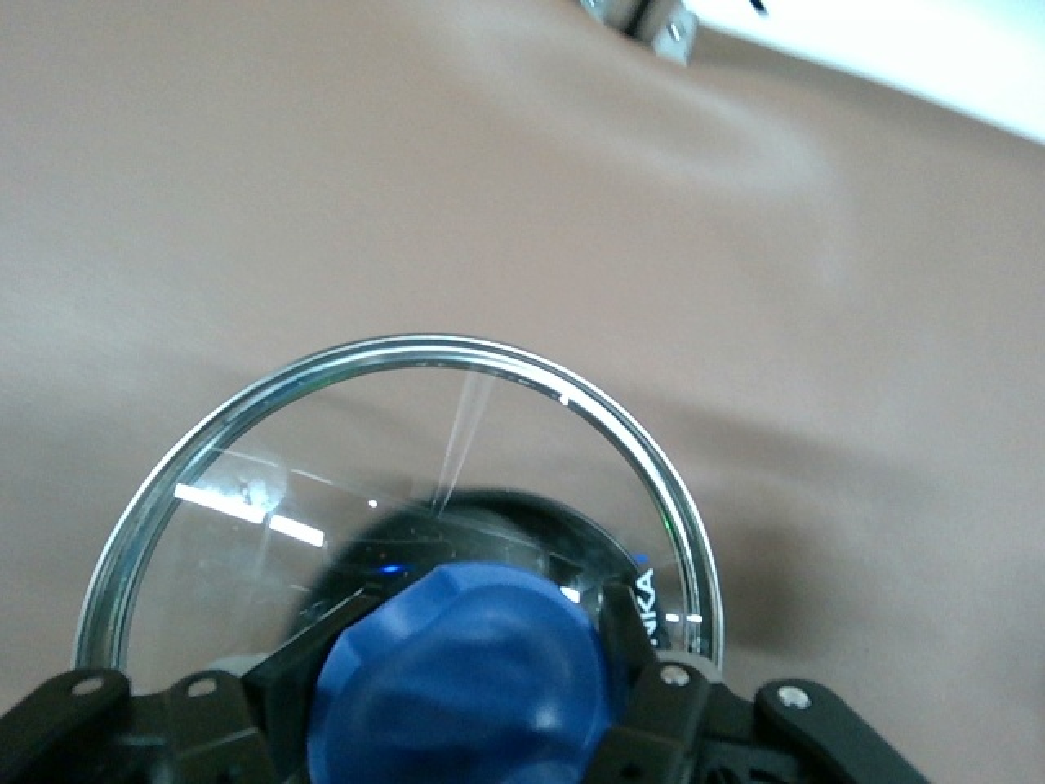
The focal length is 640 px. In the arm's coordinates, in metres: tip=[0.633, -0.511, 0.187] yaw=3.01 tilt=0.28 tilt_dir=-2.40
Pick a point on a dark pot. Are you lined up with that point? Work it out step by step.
Dark pot: pixel (498, 526)
Spot straight below the gripper: (487, 638)
Error right in the picture ≈ 0.011 m
Error up in the picture ≈ 0.025 m
Picture right, in the arm's axes = (cos(yaw), sin(yaw)) = (cos(3.01), sin(3.01)) = (-0.991, 0.131)
Picture up, in the arm's axes = (-sin(yaw), cos(yaw)) = (-0.131, -0.991)
Move = error right · picture right + error up · picture up = 0.011 · (-0.991, 0.131) + 0.025 · (-0.131, -0.991) = (-0.014, -0.023) m
New position = tip + move = (0.633, -0.511) + (-0.014, -0.023) = (0.619, -0.534) m
Length of the move = √((-0.014)² + (-0.023)²) = 0.027 m
Lined up (within 0.02 m)? 0.027 ≥ 0.02, so no
